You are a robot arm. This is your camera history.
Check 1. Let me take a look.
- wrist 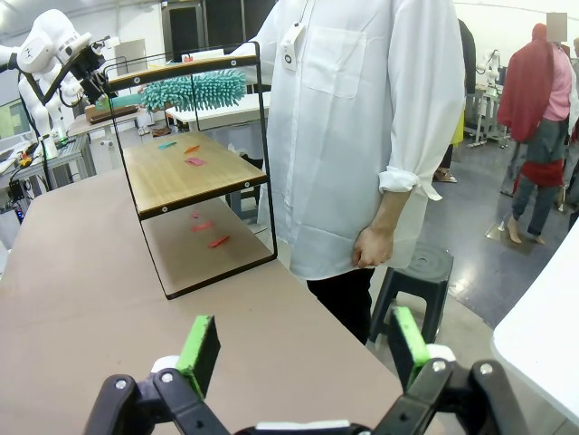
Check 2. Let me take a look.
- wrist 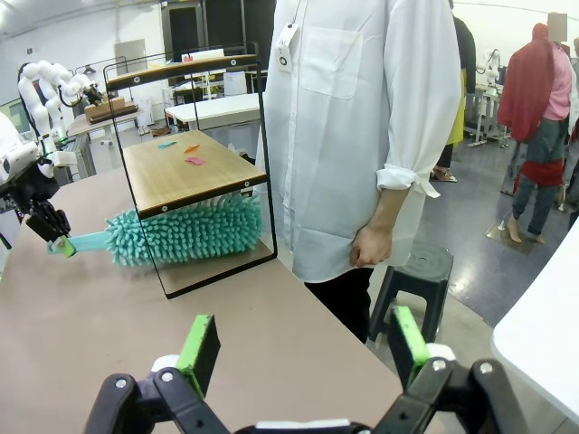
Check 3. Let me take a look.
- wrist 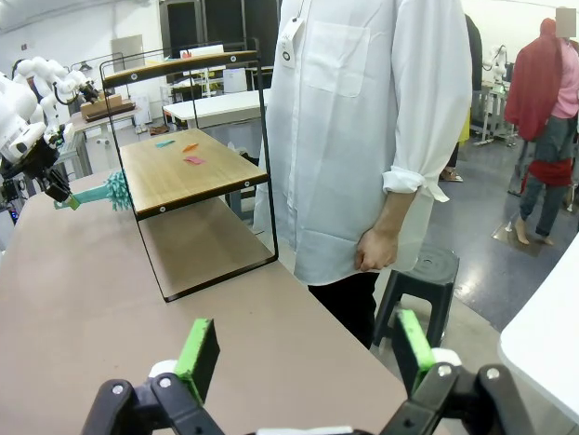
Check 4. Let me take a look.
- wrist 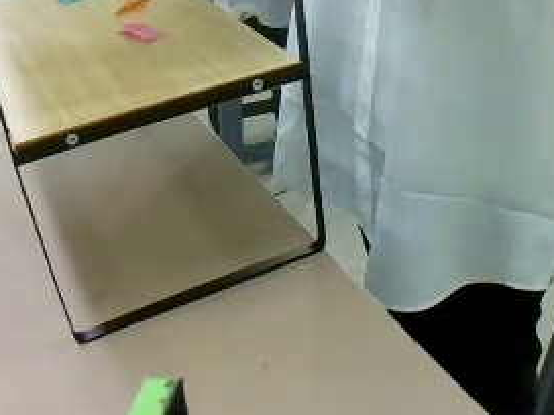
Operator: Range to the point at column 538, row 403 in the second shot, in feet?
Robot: about 2.8 feet
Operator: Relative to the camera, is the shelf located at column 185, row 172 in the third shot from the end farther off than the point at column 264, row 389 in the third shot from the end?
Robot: yes
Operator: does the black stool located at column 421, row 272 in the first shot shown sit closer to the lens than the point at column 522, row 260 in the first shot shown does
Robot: yes
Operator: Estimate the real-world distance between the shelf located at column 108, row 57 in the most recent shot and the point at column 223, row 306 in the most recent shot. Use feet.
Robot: about 0.7 feet
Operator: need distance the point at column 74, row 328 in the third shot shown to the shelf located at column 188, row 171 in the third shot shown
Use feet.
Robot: about 1.1 feet
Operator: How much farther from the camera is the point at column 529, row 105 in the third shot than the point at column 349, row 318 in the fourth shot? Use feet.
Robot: 3.3 feet
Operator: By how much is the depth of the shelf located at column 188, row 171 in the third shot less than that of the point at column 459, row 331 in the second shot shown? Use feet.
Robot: 2.6 feet
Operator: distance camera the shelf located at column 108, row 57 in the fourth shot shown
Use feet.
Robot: about 1.8 feet
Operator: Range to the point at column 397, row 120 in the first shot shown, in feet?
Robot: about 1.8 feet
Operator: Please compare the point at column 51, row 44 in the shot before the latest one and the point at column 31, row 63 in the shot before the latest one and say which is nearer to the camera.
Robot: the point at column 31, row 63 in the shot before the latest one
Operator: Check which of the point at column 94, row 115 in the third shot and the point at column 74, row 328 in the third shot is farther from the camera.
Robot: the point at column 94, row 115 in the third shot
